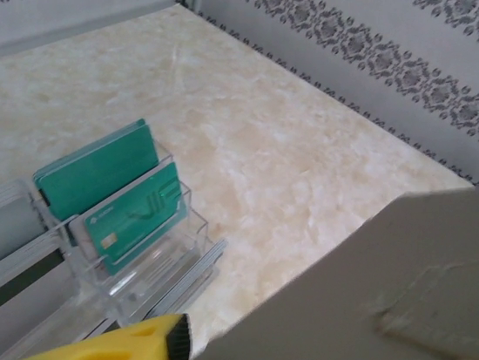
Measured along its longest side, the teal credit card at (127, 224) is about 0.083 m.
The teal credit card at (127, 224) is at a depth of 0.249 m.
